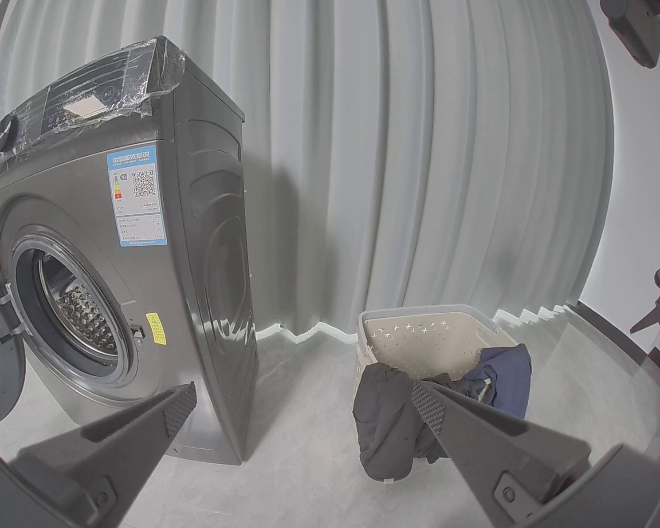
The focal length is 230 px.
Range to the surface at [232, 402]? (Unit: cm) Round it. about 41 cm
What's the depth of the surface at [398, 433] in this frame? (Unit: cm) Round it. about 35 cm
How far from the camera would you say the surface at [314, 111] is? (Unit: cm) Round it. about 66 cm
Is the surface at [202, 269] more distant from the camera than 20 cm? yep
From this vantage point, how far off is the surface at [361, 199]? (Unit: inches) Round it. about 31 in
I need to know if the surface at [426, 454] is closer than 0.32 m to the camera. nope
